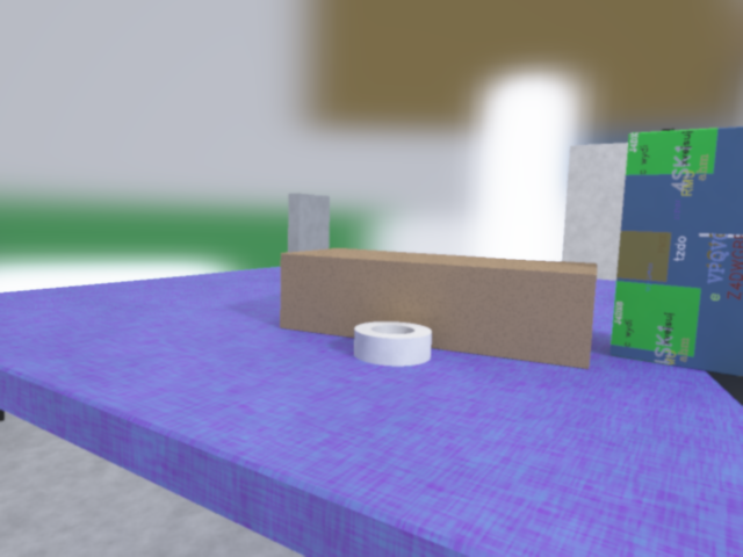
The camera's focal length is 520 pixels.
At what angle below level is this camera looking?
7°

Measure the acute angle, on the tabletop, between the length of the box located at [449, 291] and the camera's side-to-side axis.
24°

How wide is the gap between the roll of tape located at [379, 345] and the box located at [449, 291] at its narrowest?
5 millimetres

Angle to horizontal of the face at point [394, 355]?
90°

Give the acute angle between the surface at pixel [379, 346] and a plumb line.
0°

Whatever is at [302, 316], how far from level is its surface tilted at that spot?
90°

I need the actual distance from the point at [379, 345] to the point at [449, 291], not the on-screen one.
75 millimetres

